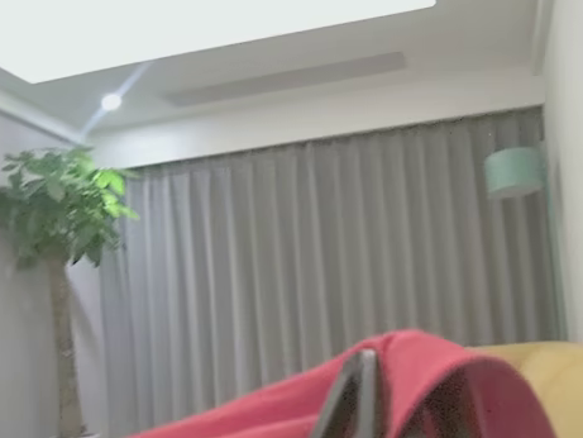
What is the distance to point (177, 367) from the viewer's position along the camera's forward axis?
418.8cm

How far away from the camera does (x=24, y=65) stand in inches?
146.94

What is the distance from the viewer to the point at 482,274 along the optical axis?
3683 millimetres

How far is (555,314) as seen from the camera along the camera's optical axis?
11.489 feet

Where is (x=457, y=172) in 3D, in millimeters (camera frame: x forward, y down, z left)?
(3856, -290, -1026)

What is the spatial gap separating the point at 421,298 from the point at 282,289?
2.975 feet

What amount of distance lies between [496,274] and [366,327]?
0.865 meters

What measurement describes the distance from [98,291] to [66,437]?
1.094 meters

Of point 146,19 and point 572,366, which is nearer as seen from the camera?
point 572,366

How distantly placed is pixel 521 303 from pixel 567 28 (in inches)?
64.49

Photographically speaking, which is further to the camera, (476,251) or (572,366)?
(476,251)

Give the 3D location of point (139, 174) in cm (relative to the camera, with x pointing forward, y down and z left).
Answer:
(455.5, -28.7, 101.7)

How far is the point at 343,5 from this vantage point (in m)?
3.293

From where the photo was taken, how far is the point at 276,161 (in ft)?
13.952

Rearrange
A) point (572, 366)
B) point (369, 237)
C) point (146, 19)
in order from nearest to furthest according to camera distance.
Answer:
1. point (572, 366)
2. point (146, 19)
3. point (369, 237)

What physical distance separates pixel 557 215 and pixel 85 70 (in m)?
2.670

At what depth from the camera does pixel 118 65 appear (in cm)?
363.0

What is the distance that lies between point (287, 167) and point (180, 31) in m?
1.079

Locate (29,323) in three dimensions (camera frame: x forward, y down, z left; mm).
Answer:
(3722, 603, 1471)

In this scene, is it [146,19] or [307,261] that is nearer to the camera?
[146,19]

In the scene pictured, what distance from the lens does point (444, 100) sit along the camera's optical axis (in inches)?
154.20

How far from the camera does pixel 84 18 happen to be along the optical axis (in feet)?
11.505

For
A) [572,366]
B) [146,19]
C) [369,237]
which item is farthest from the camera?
[369,237]
